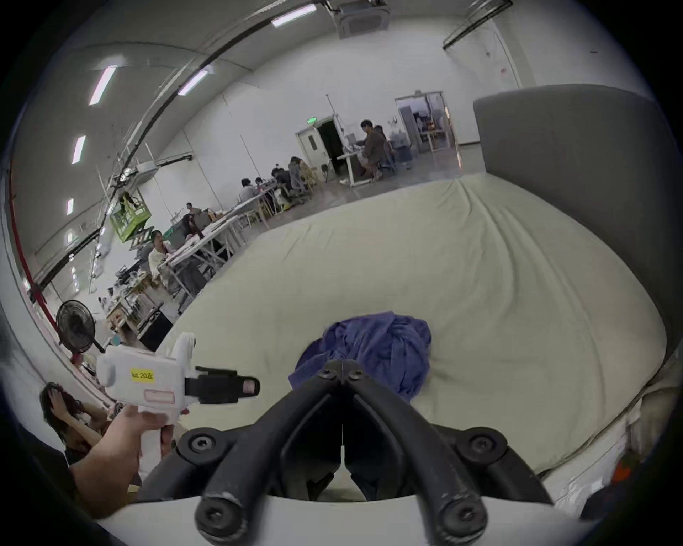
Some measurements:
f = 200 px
The depth of the spot at pixel (x=276, y=286) is 78.3 centimetres.
The depth of the spot at pixel (x=498, y=299) is 36.6 centimetres.
The depth of the spot at pixel (x=468, y=160) is 345.0 centimetres.
The depth of the spot at pixel (x=460, y=399) is 25.6 centimetres.
The depth of the spot at pixel (x=432, y=170) is 351.0 centimetres.
The depth of the spot at pixel (x=404, y=386) is 29.1 centimetres.
